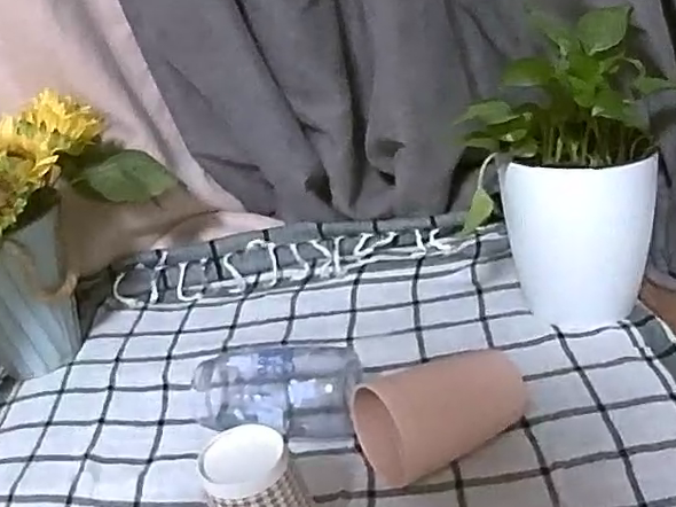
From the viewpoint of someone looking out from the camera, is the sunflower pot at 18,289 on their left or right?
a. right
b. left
b.
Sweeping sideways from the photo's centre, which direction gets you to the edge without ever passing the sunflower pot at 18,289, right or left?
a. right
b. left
a.
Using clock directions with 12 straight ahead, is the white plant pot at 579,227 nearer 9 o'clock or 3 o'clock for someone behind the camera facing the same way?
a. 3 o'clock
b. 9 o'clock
a.
